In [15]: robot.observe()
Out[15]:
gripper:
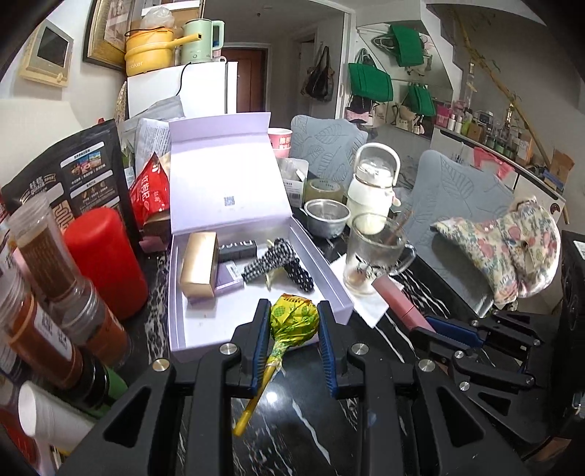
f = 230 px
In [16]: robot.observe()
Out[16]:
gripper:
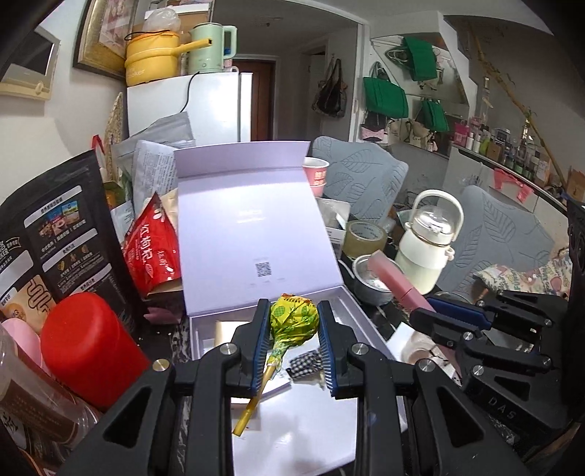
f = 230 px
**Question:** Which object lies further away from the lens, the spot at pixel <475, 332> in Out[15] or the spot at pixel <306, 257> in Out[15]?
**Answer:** the spot at pixel <306, 257> in Out[15]

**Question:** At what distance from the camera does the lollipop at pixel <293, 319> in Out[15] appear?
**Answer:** 4.1 in

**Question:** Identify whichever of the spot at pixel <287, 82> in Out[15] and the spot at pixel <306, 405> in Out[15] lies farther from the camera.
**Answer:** the spot at pixel <287, 82> in Out[15]

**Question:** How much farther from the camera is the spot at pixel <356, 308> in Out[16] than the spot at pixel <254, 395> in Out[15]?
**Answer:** 9.0 in

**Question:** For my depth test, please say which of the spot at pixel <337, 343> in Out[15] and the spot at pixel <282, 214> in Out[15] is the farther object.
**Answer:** the spot at pixel <282, 214> in Out[15]

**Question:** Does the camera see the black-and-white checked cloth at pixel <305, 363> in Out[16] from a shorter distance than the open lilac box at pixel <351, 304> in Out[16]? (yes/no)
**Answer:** yes

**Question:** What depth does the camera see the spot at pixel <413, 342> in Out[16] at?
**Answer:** 9.7 in

